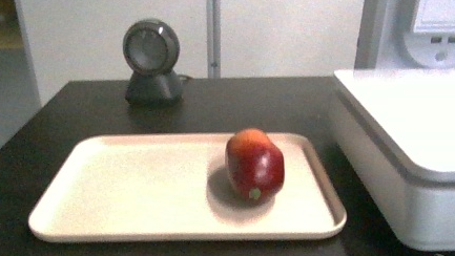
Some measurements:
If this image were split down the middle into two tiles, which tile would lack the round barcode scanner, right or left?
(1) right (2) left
(1)
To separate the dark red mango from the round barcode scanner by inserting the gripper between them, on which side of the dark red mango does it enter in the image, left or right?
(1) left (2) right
(1)
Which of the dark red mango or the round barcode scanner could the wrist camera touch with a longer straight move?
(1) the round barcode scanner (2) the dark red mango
(1)
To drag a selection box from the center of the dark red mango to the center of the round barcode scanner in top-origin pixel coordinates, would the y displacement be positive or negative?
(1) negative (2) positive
(1)
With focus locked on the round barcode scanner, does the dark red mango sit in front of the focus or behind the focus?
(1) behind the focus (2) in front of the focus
(2)
